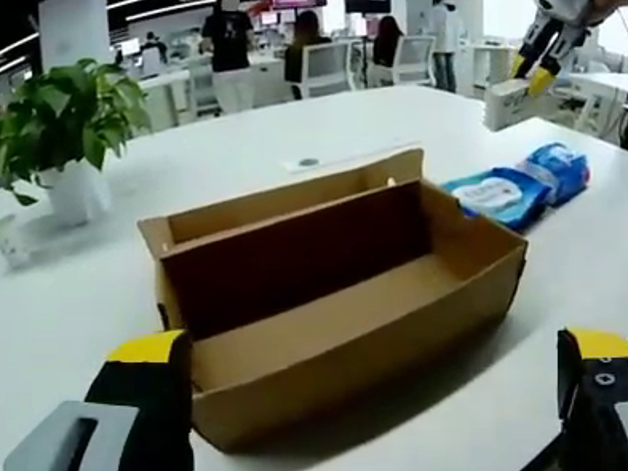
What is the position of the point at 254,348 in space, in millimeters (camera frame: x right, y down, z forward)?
(-58, 107, 306)

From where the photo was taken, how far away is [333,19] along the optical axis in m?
3.88

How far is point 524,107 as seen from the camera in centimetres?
39.6

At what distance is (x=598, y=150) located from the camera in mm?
558

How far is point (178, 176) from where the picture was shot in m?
0.68

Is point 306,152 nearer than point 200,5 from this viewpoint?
Yes

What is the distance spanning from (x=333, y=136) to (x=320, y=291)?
51.5 cm

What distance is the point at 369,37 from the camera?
3537mm

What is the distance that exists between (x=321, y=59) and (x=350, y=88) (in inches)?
16.44

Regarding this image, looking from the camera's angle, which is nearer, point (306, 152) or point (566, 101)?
point (306, 152)

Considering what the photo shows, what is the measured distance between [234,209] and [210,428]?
308 mm

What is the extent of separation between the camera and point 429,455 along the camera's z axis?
0.20 meters

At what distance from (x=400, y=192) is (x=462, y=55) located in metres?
4.30

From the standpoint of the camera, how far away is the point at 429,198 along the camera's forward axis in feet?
1.14

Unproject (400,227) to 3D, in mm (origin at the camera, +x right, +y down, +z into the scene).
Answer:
(96, -8, 372)

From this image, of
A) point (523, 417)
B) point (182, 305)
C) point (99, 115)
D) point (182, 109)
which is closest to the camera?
point (523, 417)

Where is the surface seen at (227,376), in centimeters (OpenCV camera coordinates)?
(-8.2, 12.8, 28.2)

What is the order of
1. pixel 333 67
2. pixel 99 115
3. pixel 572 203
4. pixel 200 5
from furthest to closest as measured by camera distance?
pixel 200 5 > pixel 333 67 > pixel 99 115 > pixel 572 203

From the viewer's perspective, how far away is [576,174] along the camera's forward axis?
0.42 m

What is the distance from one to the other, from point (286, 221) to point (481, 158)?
0.46 meters

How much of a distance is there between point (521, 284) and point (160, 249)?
38.4 cm

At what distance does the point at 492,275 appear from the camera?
230mm

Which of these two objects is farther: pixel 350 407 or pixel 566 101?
pixel 566 101
